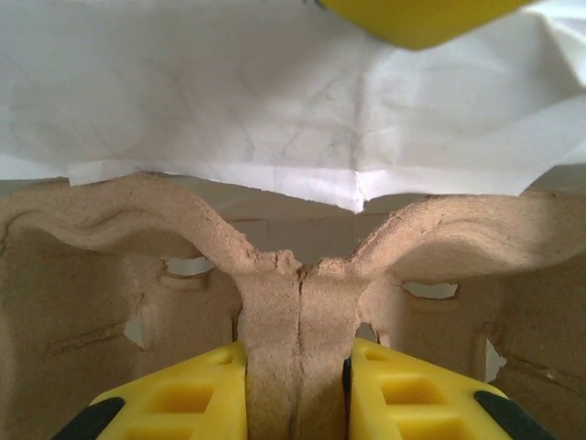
(1) Looking at this photo, is the spot at [106, 219] farther from the camera than the spot at [374, 391]? (yes/no)
Solution: yes
(2) I need to know: is the spot at [111, 379] nearer the camera than the spot at [453, 254] is? (yes/no)
Solution: no
(3) Let me know the depth of the pulp cup carrier located at [137, 220]. Use centimetres. Round it.
Solution: The z-distance from the camera to the pulp cup carrier located at [137, 220] is 8 cm.
(4) Between the spot at [75, 68] and the spot at [416, 334], what's closest to the camera?
Solution: Between the spot at [75, 68] and the spot at [416, 334], the one that comes first in depth is the spot at [75, 68].
(5) Could you estimate how far the spot at [202, 284] is from the camera in centimetres? Round it.
Solution: Measured from the camera, the spot at [202, 284] is 11 cm away.
